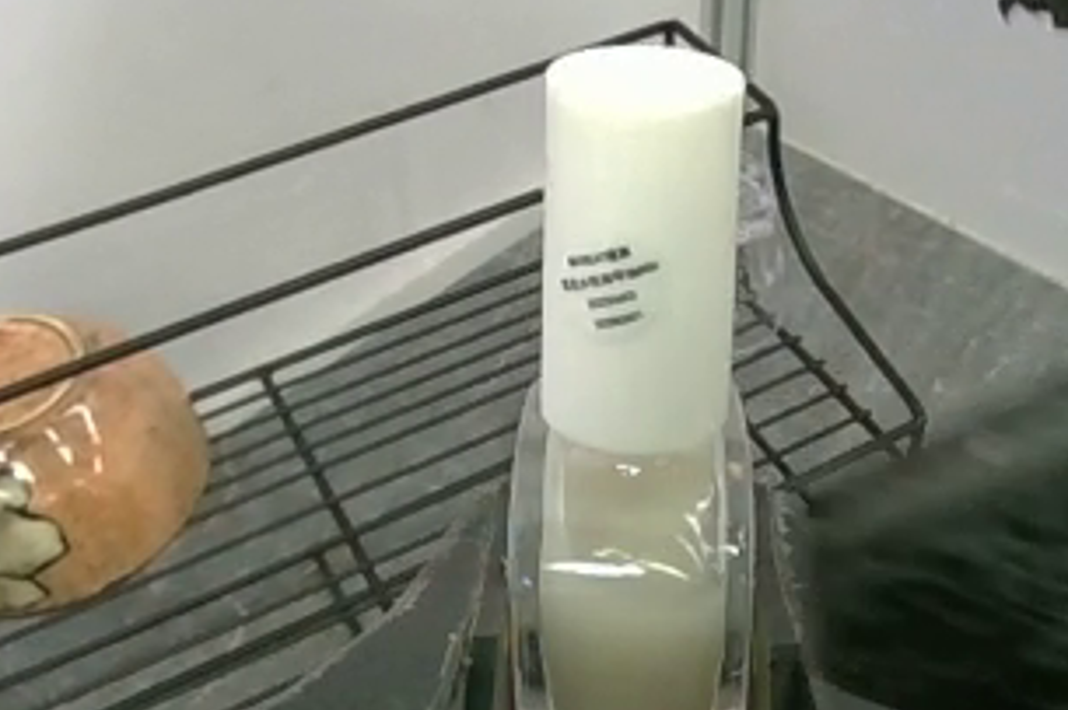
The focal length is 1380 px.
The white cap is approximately 1.5 cm in width.
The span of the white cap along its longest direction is 3.2 cm.
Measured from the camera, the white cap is 10.1 cm away.
